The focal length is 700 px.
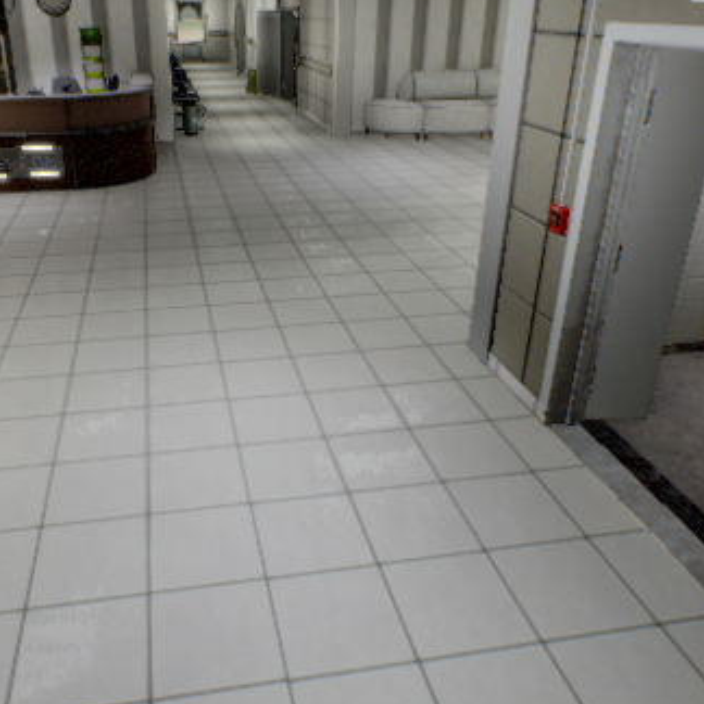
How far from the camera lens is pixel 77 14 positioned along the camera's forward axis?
10.6 metres

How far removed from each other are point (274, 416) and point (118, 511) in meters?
1.15

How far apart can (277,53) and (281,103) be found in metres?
1.32

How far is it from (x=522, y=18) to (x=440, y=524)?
282 cm

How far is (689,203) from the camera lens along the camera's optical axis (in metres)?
3.77

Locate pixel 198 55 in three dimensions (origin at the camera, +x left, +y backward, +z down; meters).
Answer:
(6.38, -27.46, -12.29)

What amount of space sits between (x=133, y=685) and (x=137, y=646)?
17cm

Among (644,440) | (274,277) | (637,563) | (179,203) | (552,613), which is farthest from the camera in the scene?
(179,203)

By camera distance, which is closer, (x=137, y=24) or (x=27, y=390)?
(x=27, y=390)

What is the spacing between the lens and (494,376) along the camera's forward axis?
15.6ft

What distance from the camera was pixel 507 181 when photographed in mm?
4337

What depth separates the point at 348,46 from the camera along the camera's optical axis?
12.1 meters

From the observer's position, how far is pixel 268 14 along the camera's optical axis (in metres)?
16.7

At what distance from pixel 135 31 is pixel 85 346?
27.3ft

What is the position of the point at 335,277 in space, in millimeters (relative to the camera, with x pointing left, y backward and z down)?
(176, -6272, -694)

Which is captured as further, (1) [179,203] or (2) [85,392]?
(1) [179,203]

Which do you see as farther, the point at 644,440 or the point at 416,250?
the point at 416,250

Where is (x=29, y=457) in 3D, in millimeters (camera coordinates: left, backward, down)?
(1776, -3662, 571)

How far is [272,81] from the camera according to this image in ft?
56.7

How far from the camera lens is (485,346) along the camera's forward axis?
4.85 meters

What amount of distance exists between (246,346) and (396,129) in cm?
839

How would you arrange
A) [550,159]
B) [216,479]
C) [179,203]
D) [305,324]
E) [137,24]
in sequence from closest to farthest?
[216,479] → [550,159] → [305,324] → [179,203] → [137,24]

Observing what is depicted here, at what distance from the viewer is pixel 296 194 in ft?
29.0
